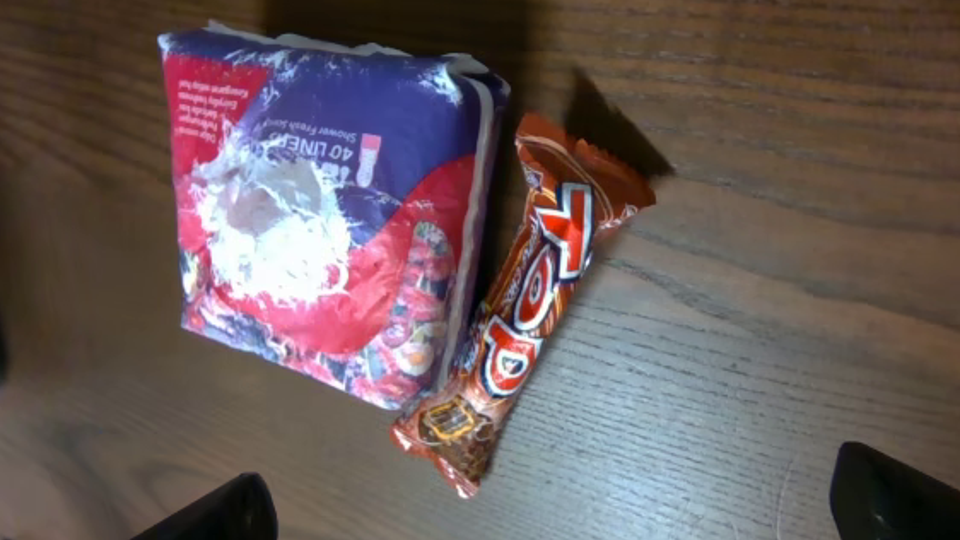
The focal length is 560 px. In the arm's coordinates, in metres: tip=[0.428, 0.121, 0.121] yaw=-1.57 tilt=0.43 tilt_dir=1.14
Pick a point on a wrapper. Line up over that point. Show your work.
Wrapper: pixel (586, 192)
Where the gripper would land: (667, 315)
Error right in the image ≈ -0.024 m
Error up in the image ≈ 0.047 m
Image right, in the arm's axes = (cos(yaw), sin(yaw)) = (cos(-1.57), sin(-1.57)) = (0.001, -1.000)
Image up, in the arm's axes = (-sin(yaw), cos(yaw)) = (1.000, 0.001)
Move = error right · image right + error up · image up = -0.024 · (0.001, -1.000) + 0.047 · (1.000, 0.001) = (0.047, 0.024) m
New position = tip + move = (0.428, 0.121) + (0.047, 0.024) = (0.475, 0.145) m
Distance to move = √(0.047² + 0.024²) = 0.053 m
Lined up before moving (within 0.02 m)? 0.053 ≥ 0.02, so no
